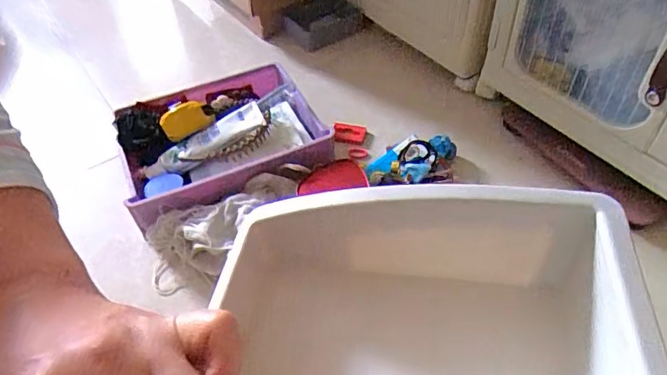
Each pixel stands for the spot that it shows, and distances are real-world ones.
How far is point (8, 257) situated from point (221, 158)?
391 mm

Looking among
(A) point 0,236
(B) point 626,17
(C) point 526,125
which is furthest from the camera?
(C) point 526,125

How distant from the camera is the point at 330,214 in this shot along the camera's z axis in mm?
262

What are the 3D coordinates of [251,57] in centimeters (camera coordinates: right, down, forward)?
(-17.6, -28.2, 106.8)

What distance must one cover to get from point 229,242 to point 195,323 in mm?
339

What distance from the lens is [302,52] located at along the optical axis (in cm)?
95.1

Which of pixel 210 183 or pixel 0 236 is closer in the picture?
pixel 0 236

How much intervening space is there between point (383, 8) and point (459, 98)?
0.763 feet

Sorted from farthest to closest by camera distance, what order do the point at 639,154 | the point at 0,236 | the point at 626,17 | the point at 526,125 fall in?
1. the point at 526,125
2. the point at 639,154
3. the point at 626,17
4. the point at 0,236

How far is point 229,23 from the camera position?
105.1 cm

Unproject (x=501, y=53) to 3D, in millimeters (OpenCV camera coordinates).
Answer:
(257, -205, 730)

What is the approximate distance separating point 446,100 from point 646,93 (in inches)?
13.80

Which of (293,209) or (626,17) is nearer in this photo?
(293,209)

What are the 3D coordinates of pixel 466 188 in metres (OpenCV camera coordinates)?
(0.066, 0.000, 0.238)

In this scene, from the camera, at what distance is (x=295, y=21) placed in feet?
2.96

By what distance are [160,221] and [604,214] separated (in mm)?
497

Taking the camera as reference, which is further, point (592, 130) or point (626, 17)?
point (592, 130)

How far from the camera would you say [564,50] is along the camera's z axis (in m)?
0.60

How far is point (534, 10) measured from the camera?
624 mm

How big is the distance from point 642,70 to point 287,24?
2.009 feet

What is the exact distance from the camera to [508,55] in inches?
27.64

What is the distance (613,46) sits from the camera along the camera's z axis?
518 mm

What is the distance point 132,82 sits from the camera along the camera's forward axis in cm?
185.1
